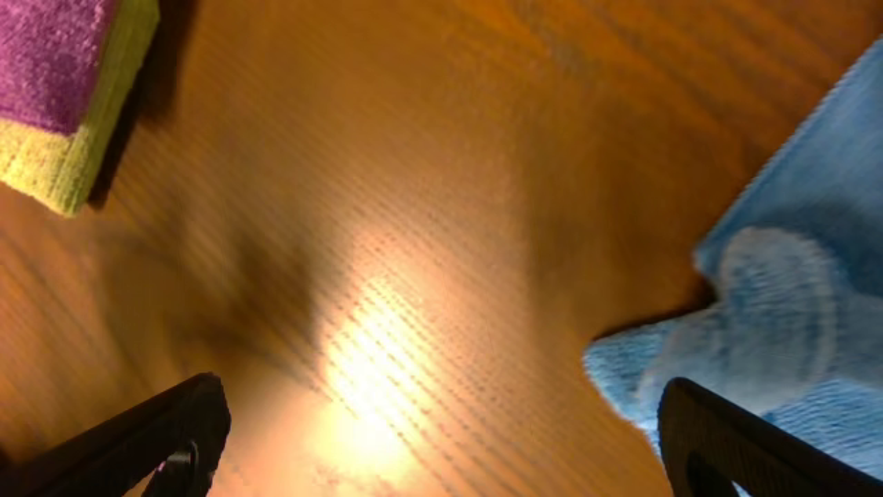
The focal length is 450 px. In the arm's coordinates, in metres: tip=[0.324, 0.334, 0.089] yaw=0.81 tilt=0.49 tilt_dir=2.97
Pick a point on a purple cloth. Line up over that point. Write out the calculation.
Purple cloth: at (53, 29)
Spot straight below the gripper: (505, 322)
Offset right in the image ≈ -0.189 m
Offset up in the image ≈ 0.125 m
Image right, in the arm's axes = (cos(yaw), sin(yaw)) = (cos(0.81), sin(0.81)) = (0.689, 0.724)
Image up, in the arm's axes = (-sin(yaw), cos(yaw)) = (-0.724, 0.689)
Move = offset right * image right + offset up * image up = -0.189 * (0.689, 0.724) + 0.125 * (-0.724, 0.689) = (-0.221, -0.051) m
New position = tip + move = (0.324, 0.334) + (-0.221, -0.051) = (0.103, 0.283) m
Distance to move = sqrt((-0.221)^2 + (-0.051)^2) = 0.227 m
Lined up to begin with (within 0.02 m)? 0.227 >= 0.02, so no
